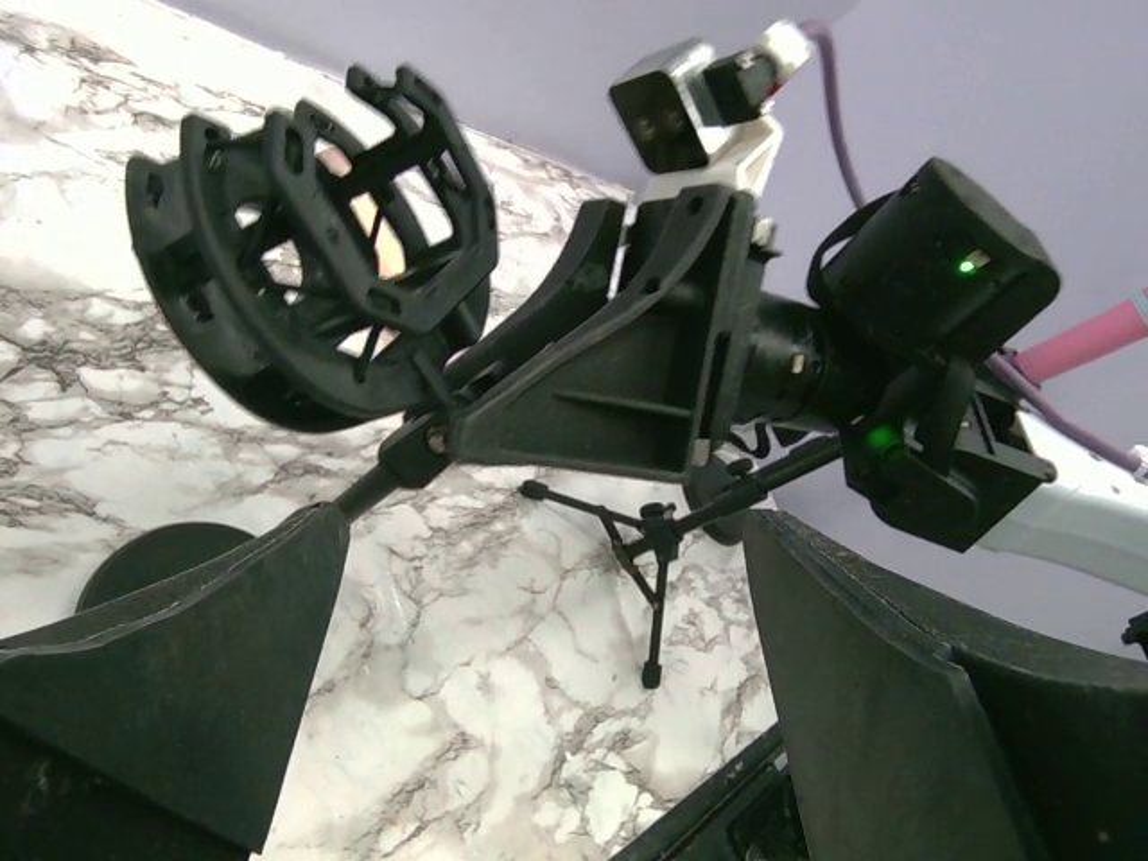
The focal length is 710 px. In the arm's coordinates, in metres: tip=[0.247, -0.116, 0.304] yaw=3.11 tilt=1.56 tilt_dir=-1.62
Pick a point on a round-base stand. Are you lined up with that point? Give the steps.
Round-base stand: pixel (165, 551)
Where the gripper would land if lowered vertically: (132, 775)
Error right in the picture ≈ -0.025 m, ignoring height (the point only appears right of the landing spot because of the viewpoint)
Error up in the picture ≈ 0.101 m
Picture right, in the arm's axes = (cos(yaw), sin(yaw)) = (cos(3.11), sin(3.11)) = (-1.000, 0.032)
Picture up, in the arm's axes = (-sin(yaw), cos(yaw)) = (-0.032, -1.000)
Move = error right × picture right + error up × picture up = -0.025 × (-1.000, 0.032) + 0.101 × (-0.032, -1.000) = (0.022, -0.102) m
New position = tip + move = (0.247, -0.116) + (0.022, -0.102) = (0.269, -0.218) m
Length of the move = √(0.022² + (-0.102)²) = 0.104 m
Lined up (within 0.02 m)? 0.104 ≥ 0.02, so no
